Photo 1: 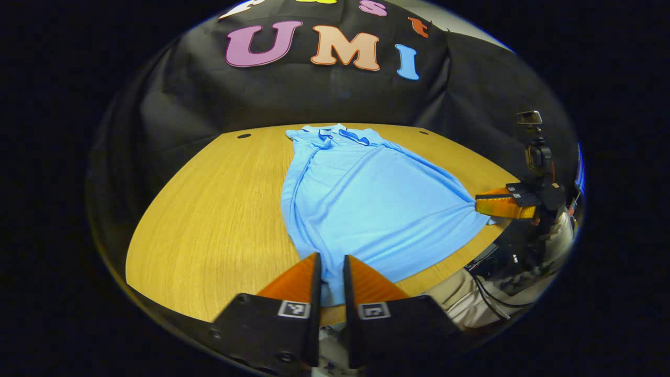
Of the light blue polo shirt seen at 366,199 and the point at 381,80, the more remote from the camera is the point at 381,80.
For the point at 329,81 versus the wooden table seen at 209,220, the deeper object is the point at 329,81.
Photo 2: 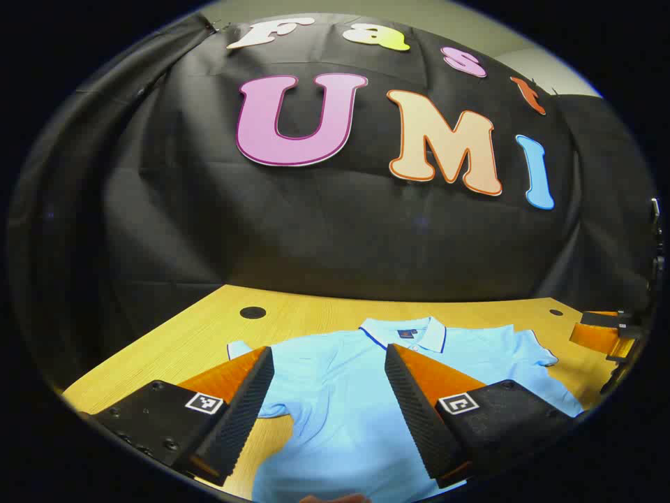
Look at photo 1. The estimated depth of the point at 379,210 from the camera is 21 cm.
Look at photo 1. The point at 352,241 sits 17 cm from the camera.
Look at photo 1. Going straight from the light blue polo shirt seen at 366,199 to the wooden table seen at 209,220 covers 22 cm.
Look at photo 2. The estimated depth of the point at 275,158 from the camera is 45 cm.
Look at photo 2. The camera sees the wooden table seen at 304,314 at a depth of 43 cm.
